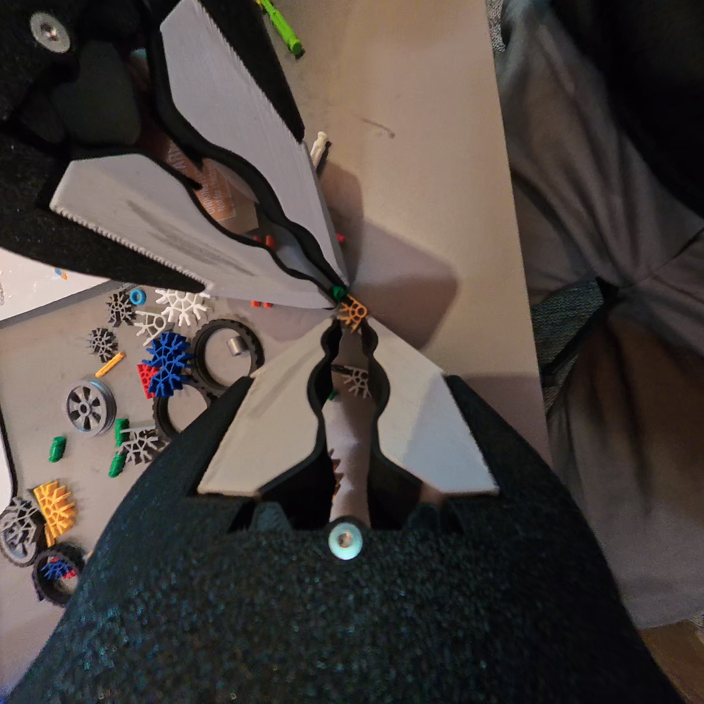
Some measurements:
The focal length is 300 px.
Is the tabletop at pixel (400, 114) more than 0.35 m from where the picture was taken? no
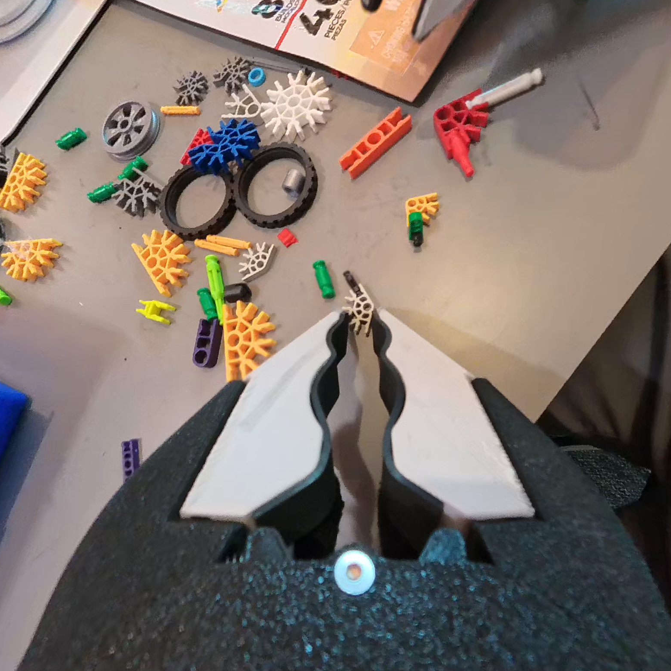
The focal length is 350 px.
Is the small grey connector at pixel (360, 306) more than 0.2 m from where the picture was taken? no
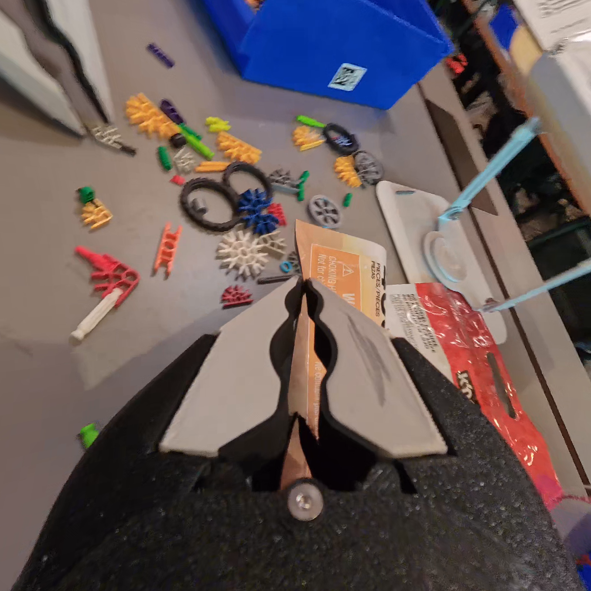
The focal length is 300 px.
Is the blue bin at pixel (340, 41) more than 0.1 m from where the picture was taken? yes
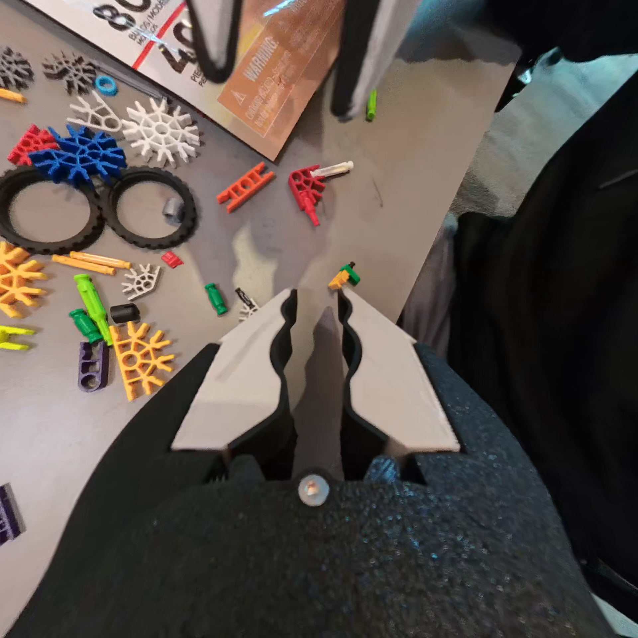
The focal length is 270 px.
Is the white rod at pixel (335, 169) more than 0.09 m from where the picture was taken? yes
